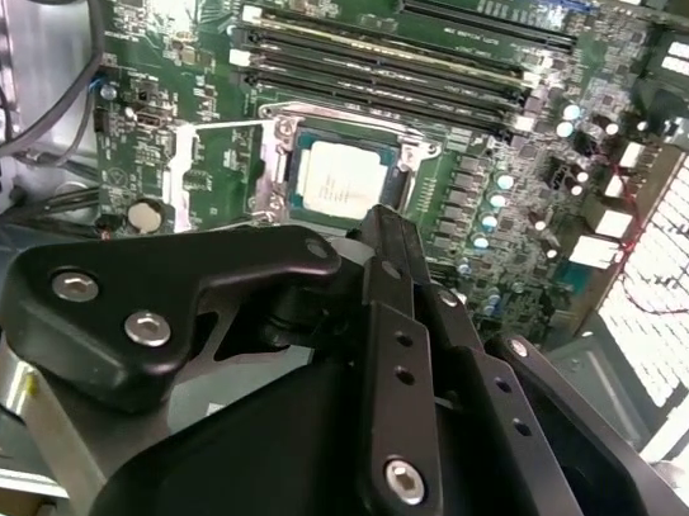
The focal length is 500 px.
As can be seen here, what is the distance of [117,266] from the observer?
0.083 meters

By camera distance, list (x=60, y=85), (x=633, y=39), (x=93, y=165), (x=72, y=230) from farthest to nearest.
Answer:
(x=72, y=230) > (x=93, y=165) > (x=60, y=85) > (x=633, y=39)

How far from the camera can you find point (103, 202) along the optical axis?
31.5 centimetres

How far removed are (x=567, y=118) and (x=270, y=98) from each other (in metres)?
0.161

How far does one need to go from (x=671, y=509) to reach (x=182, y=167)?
0.227 metres

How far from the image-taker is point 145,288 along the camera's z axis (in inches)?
3.23

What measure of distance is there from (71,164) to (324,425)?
308mm

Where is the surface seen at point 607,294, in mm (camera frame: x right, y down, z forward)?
(153, 21, 289)

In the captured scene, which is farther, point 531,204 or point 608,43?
point 531,204

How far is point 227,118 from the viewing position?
28.5 centimetres

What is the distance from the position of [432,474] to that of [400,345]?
2.9 centimetres

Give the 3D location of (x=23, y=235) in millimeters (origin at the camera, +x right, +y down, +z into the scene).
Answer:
(-214, -15, 334)

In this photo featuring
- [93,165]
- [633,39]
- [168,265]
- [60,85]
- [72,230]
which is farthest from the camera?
[72,230]

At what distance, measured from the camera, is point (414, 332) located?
3.90 inches

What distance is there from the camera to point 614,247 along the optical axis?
279 millimetres

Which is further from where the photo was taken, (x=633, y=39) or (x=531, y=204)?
(x=531, y=204)

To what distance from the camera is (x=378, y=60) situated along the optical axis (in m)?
0.263

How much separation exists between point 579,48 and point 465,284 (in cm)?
14.7

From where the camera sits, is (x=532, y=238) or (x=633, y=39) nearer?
(x=633, y=39)

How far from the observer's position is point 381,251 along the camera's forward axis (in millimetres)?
138

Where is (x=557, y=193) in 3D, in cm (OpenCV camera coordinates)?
(12.7, -3.8, 29.7)

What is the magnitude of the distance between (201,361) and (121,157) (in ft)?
0.794

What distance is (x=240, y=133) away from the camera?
0.289m
